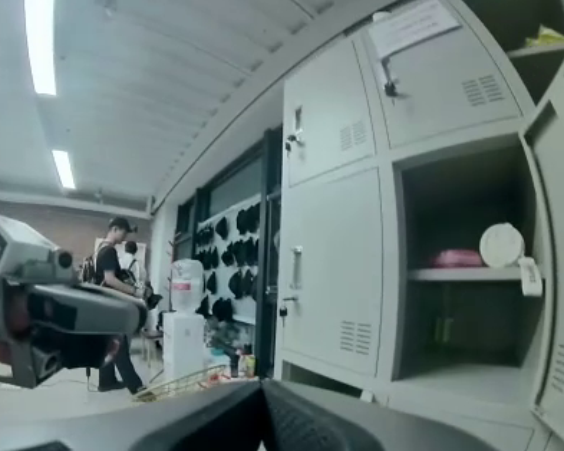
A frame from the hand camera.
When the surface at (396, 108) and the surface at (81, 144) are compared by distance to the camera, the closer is the surface at (396, 108).
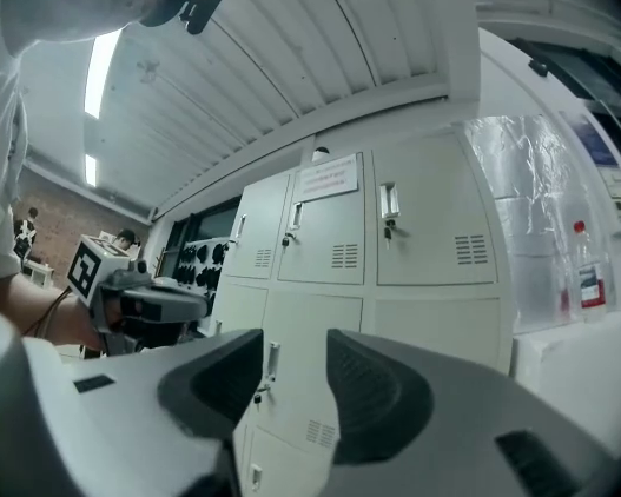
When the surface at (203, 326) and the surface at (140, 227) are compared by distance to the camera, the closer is the surface at (203, 326).
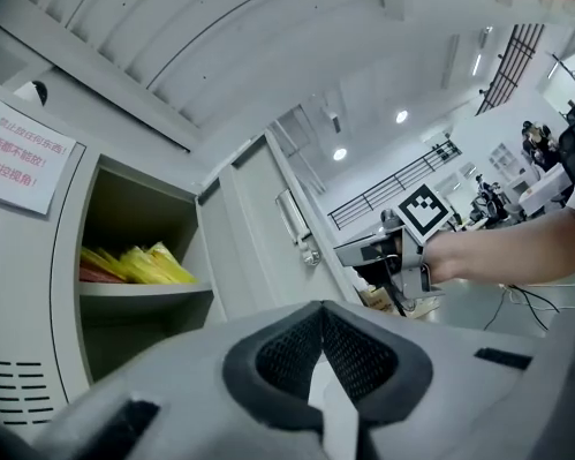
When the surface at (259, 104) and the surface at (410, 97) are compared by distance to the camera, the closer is the surface at (259, 104).
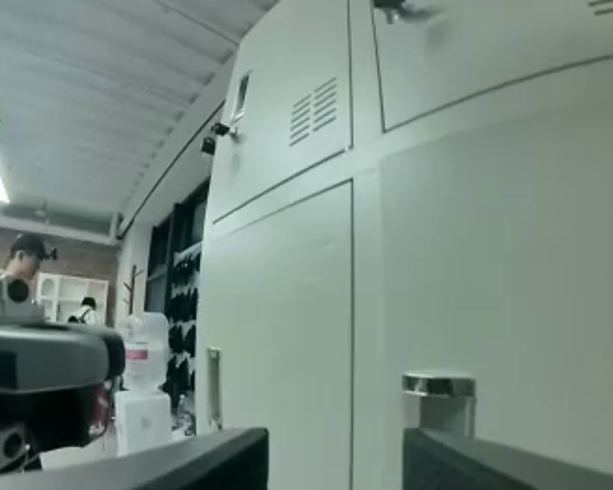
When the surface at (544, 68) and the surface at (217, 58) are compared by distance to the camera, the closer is the surface at (544, 68).
